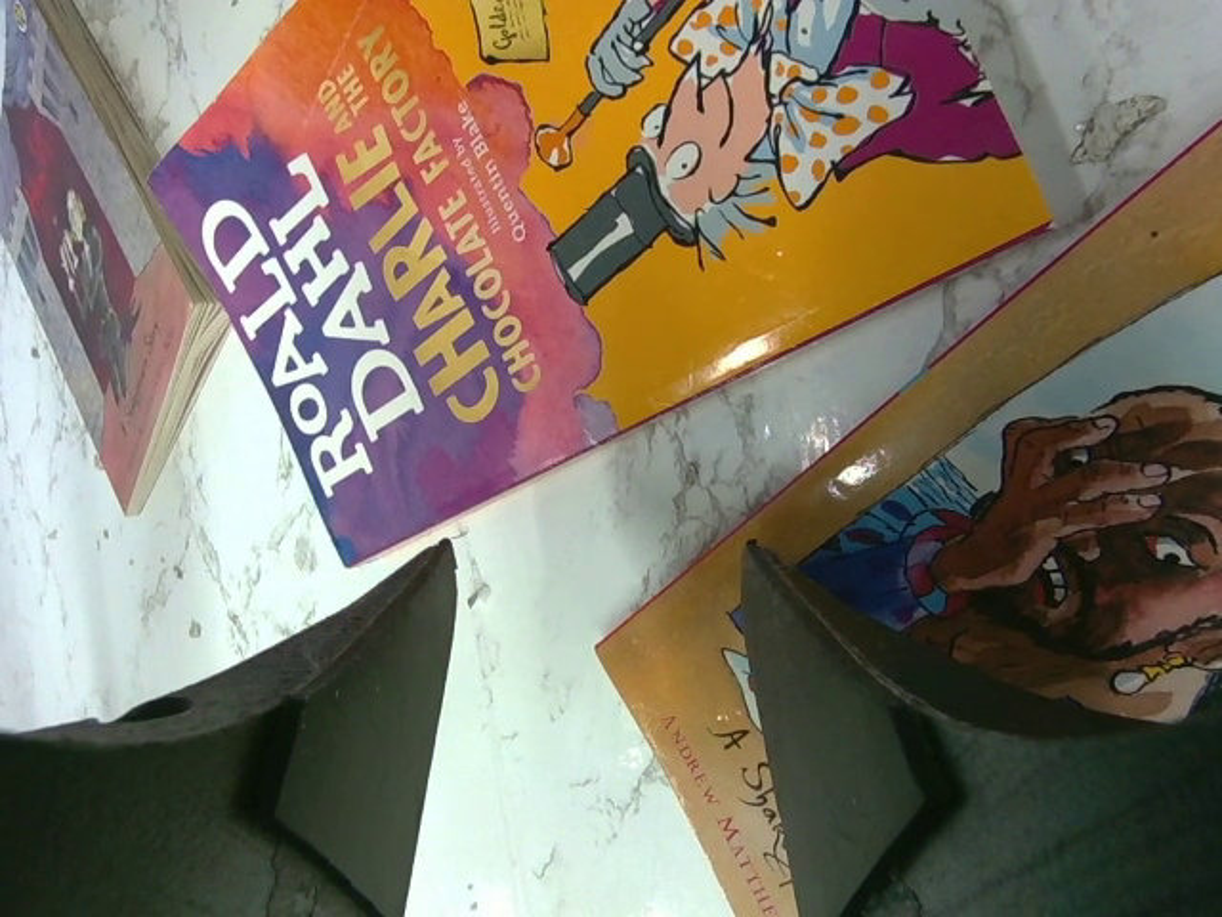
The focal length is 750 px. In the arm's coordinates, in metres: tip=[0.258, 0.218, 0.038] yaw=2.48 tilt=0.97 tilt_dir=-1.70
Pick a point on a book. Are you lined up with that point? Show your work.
Book: at (485, 237)
Spot straight below the gripper: (668, 544)
Gap right in the image ~ -0.036 m
Gap up in the image ~ 0.069 m
Image right, in the arm's axes = (cos(yaw), sin(yaw)) = (cos(2.48), sin(2.48)) = (-0.789, 0.614)
Image up, in the arm's axes = (-sin(yaw), cos(yaw)) = (-0.614, -0.789)
Move = gap right * image right + gap up * image up = -0.036 * (-0.789, 0.614) + 0.069 * (-0.614, -0.789) = (-0.014, -0.077) m
Target = tip + move = (0.258, 0.218) + (-0.014, -0.077) = (0.244, 0.141) m
Length of the move = sqrt((-0.014)**2 + (-0.077)**2) = 0.078 m
Lined up (within 0.02 m)? 0.078 >= 0.02, so no
